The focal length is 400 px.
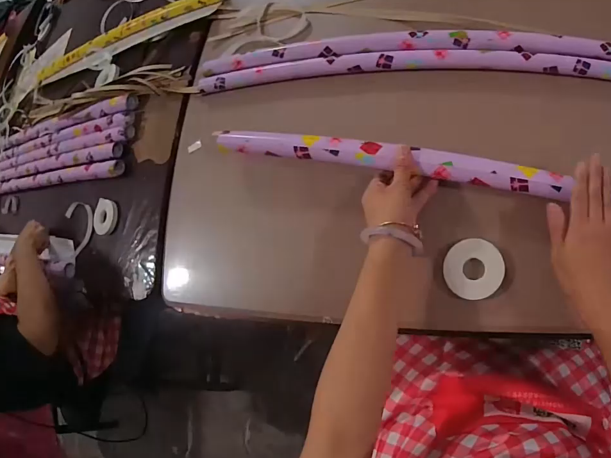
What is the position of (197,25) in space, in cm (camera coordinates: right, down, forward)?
(-23.5, -39.0, 68.0)

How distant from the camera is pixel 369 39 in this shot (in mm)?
499

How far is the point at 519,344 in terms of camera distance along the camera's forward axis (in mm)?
473

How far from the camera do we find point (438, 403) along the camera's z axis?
47.0cm

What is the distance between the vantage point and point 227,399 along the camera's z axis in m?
1.416

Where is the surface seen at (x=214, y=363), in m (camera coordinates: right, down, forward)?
(-0.343, 0.460, 1.322)

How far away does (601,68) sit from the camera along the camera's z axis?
37.0cm

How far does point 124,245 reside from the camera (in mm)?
658

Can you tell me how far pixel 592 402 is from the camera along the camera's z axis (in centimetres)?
38.1

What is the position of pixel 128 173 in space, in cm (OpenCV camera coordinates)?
(-33.4, -10.6, 67.5)

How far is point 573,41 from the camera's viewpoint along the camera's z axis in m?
0.389

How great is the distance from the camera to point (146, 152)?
0.663 metres
